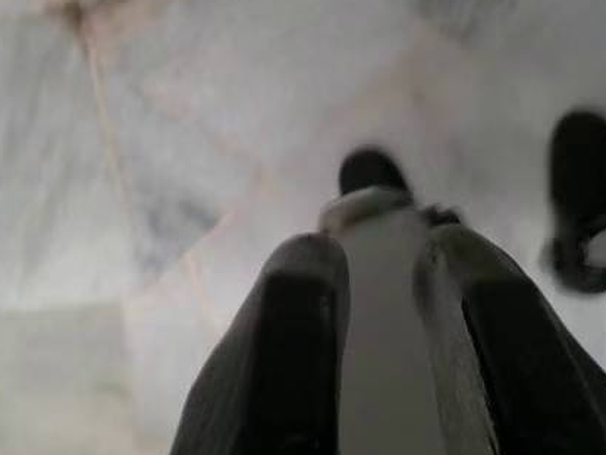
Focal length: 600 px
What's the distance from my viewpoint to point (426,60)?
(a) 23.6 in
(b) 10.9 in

a

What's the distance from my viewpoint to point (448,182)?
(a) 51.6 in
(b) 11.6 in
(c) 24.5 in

c

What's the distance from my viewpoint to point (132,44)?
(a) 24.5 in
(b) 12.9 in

a

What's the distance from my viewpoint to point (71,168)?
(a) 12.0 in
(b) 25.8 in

b

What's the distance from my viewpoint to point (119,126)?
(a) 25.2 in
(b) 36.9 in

a

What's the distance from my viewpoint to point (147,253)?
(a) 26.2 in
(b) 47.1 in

a

